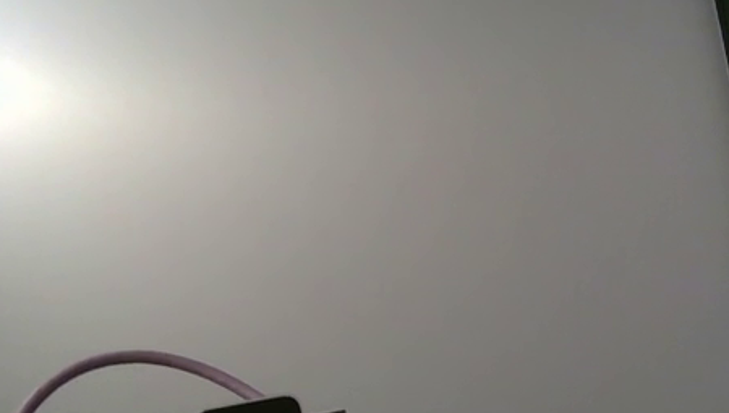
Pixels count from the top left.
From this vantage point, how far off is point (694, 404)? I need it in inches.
That's 31.5 inches.
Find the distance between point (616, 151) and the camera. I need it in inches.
32.3 inches.
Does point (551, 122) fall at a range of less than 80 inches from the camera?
yes
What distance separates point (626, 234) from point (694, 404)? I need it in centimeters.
Somewhere around 21.5 centimeters.
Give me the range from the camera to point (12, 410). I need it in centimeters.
Roughly 67.5 centimeters.
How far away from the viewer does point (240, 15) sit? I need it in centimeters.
Approximately 76.2 centimeters.
